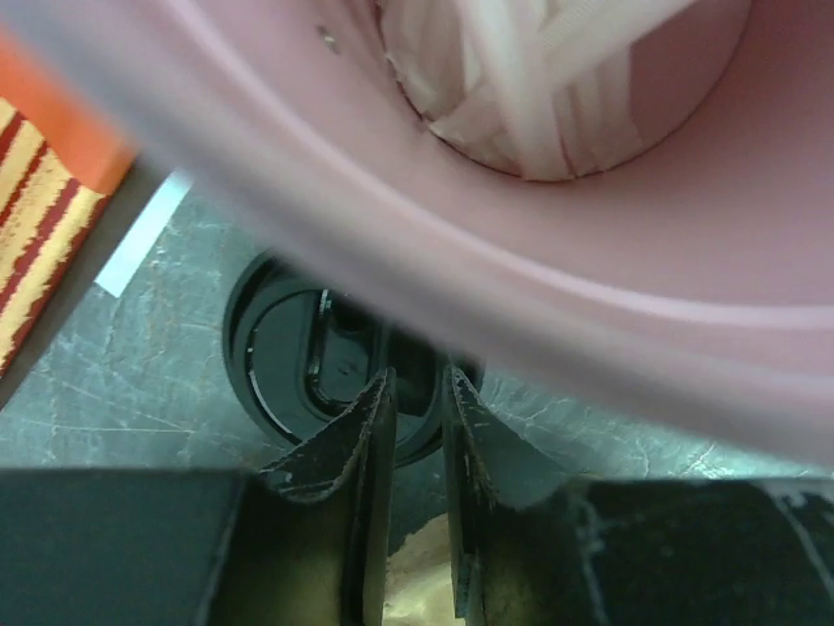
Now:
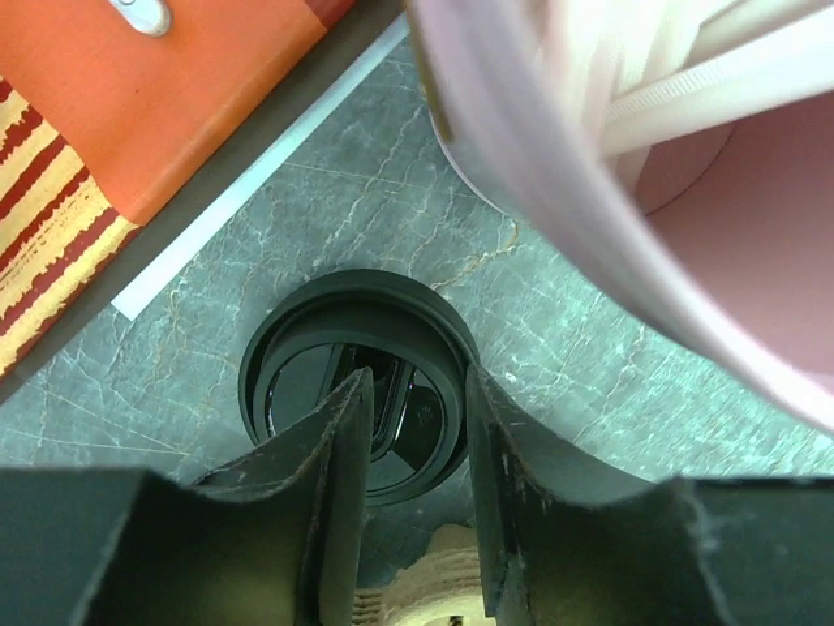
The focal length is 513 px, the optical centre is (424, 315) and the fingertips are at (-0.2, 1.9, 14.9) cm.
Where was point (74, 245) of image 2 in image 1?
[45, 223]
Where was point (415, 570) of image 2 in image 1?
[421, 535]
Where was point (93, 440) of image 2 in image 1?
[102, 424]
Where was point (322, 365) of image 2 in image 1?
[298, 321]
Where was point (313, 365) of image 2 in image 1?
[289, 322]
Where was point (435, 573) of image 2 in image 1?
[442, 536]
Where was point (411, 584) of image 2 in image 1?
[417, 550]
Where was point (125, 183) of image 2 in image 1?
[83, 153]
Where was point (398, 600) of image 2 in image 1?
[403, 567]
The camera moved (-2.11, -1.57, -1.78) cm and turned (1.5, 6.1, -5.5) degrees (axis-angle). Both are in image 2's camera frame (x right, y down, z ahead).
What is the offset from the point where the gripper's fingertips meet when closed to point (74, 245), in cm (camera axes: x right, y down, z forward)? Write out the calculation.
In image 1: (45, 223)
Lens distortion: small
With the camera's turn undone = (45, 223) rotated by (-1.5, -6.1, 5.5) degrees = (-33, 188)
Disparity in x = -33 - 74 = -107 px
Pixels from centre = -33 - 424 = -457 px
Depth = (focal length * move right - pixels from centre * move ahead) / disparity = (513 * (-2.11) - (-457) * (-1.78)) / (-107) = (-1082.43 - 813.46) / (-107) = -1895.89 / (-107) = 17.7 cm
Right of the camera = (x - centre x) * depth / focal length = (74 - 424) * 17.7 / 513 = -12.1 cm
Down from the camera = (y - centre y) * depth / focal length = (245 - 315) * 17.7 / 513 = -2.4 cm
Offset = (right, down, depth) - fingertips = (-12.1, -2.4, 17.7) - (-0.2, 1.9, 14.9) = (-11.9, -4.3, 2.8) cm
Is that point where the fingertips would close? no
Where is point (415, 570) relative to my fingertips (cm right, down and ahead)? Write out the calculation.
In image 1: (421, 535)
Lens distortion: small
With the camera's turn undone = (421, 535) rotated by (-1.5, -6.1, 5.5) degrees = (344, 549)
Disparity in x = 344 - 415 = -71 px
Pixels from centre = 344 - 424 = -80 px
Depth = (focal length * move right - pixels from centre * move ahead) / disparity = (513 * (-2.11) - (-80) * (-1.78)) / (-71) = (-1082.43 - 142.4) / (-71) = -1224.83 / (-71) = 17.3 cm
Right of the camera = (x - centre x) * depth / focal length = (415 - 424) * 17.3 / 513 = -0.3 cm
Down from the camera = (y - centre y) * depth / focal length = (570 - 315) * 17.3 / 513 = 8.6 cm
Offset = (right, down, depth) - fingertips = (-0.3, 8.6, 17.3) - (-0.2, 1.9, 14.9) = (-0.1, 6.7, 2.4) cm
Is that point where the fingertips would close? no
